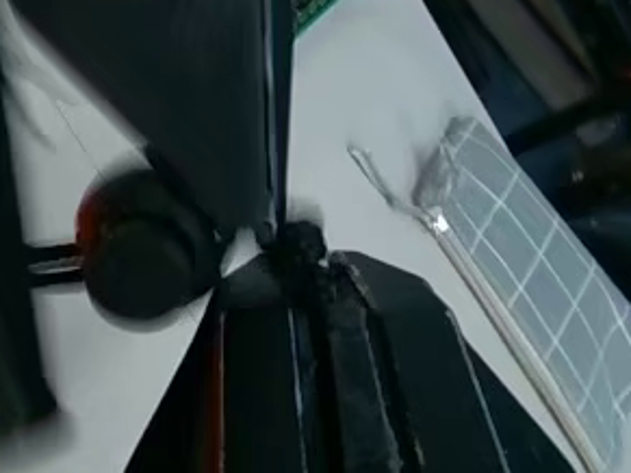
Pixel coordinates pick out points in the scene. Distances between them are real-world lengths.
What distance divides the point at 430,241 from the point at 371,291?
1.347ft

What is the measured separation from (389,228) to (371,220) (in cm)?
1.6

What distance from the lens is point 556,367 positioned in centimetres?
52.3

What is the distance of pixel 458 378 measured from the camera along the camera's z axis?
6.9 cm

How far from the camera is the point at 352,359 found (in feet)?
0.229

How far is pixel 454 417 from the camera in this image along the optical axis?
6.6 centimetres

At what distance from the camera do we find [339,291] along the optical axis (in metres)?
0.077

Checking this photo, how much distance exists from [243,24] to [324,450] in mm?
39

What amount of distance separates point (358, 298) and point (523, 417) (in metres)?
0.017

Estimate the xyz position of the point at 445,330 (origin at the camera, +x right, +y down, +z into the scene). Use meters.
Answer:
(0.011, 0.008, 0.073)

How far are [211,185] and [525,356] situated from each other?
446mm

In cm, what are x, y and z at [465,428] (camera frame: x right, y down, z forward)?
(1.1, 1.4, 6.5)

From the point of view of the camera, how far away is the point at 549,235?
576 mm

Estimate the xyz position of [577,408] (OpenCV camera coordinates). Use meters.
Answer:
(0.153, 0.101, 0.523)

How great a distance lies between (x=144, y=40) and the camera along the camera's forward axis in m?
0.079

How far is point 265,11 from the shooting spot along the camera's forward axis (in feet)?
0.262

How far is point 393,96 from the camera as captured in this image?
20.71 inches
